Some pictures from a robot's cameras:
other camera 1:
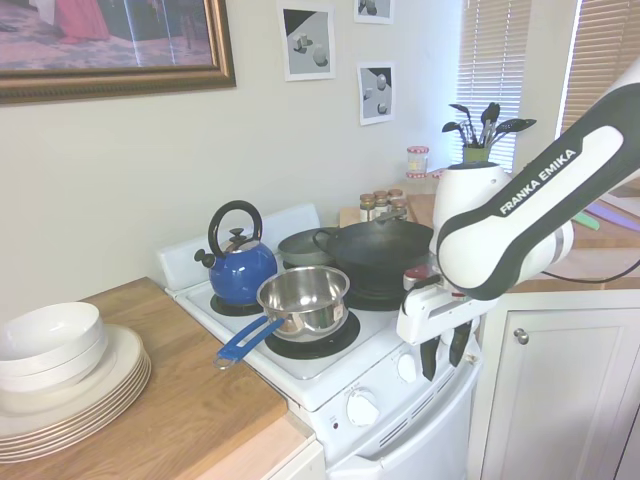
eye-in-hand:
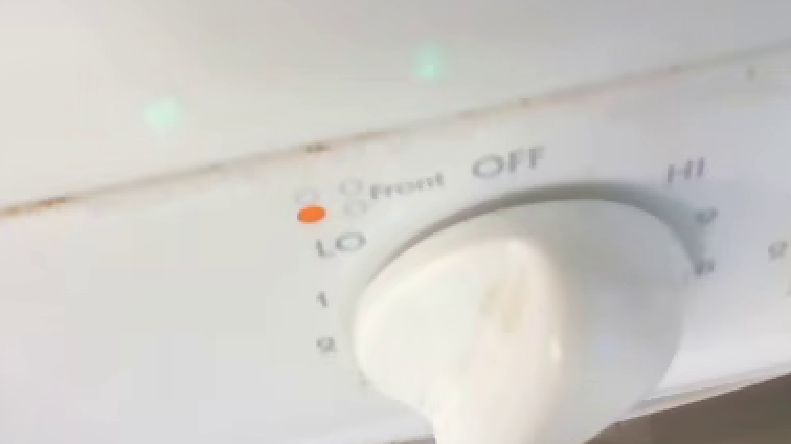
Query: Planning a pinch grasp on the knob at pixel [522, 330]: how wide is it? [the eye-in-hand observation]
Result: The estimated width of the knob at pixel [522, 330] is 1.9 inches.
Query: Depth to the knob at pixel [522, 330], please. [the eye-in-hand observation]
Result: Looking through the camera, the knob at pixel [522, 330] is about 6.4 inches away.
